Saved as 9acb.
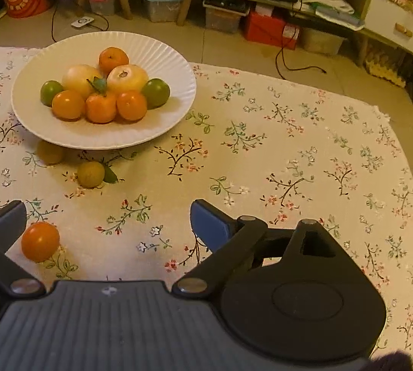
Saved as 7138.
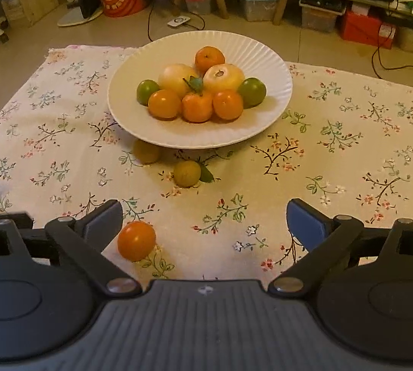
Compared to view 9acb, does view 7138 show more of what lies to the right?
No

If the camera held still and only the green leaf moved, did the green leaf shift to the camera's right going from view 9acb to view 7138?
Yes

